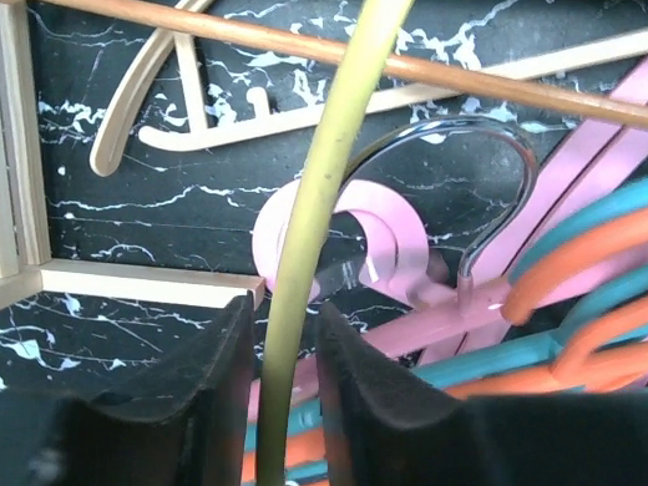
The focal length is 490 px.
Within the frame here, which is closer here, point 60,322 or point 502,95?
point 502,95

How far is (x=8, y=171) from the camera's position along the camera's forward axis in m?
0.24

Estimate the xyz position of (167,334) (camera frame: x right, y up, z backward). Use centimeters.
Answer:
(-9.6, -5.6, -29.3)

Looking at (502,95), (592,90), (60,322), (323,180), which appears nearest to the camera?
(323,180)

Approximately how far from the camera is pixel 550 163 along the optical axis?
0.25 metres

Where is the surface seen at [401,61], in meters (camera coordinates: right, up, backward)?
(0.032, 0.075, -0.207)

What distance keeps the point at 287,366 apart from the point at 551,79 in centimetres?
21.2

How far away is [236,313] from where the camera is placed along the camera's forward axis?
0.13 metres

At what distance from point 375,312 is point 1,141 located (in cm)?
21.8

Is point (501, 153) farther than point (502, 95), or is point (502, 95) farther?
point (501, 153)

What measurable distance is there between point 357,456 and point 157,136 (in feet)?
0.73

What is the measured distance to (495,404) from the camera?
0.04 metres

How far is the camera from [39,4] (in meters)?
0.26

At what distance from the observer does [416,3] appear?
0.24 meters

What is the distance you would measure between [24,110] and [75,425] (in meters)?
0.27

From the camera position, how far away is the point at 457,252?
0.881ft

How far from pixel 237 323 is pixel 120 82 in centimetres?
18.4

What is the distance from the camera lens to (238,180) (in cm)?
26.9

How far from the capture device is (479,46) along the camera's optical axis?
9.70 inches

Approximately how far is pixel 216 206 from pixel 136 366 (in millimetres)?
117

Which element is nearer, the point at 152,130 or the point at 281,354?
the point at 281,354

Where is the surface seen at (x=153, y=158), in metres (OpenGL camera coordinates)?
(-0.096, 0.047, -0.270)

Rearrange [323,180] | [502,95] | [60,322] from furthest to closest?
[60,322]
[502,95]
[323,180]
